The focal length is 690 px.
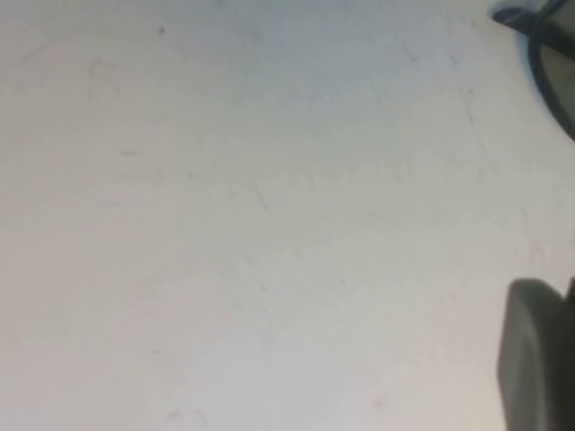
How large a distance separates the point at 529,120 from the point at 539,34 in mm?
31

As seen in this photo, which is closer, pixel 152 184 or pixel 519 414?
pixel 519 414

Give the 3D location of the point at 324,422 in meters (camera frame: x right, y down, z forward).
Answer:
(0.015, 0.081, 0.274)

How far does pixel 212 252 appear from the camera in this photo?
26.7cm

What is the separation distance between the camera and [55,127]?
0.866 feet

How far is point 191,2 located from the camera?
0.847ft

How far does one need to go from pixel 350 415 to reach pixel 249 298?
6.1 centimetres

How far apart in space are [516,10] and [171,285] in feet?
0.547

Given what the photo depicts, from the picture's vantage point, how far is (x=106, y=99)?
262mm

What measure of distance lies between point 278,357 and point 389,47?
0.417 ft

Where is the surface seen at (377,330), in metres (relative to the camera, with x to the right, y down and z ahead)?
(0.035, 0.045, 0.271)

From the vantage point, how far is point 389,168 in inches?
10.48

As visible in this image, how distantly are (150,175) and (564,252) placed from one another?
16.0 cm

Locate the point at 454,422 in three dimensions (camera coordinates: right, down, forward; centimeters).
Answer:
(6.6, 8.2, 27.4)

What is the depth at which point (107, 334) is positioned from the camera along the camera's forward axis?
0.886 feet

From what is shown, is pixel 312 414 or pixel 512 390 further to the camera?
pixel 312 414

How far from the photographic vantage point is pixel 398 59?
0.862 feet

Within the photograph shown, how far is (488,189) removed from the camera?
26.4 centimetres

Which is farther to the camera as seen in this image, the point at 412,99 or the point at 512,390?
the point at 412,99

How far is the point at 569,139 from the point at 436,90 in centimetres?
5.3

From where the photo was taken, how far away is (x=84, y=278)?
0.268m
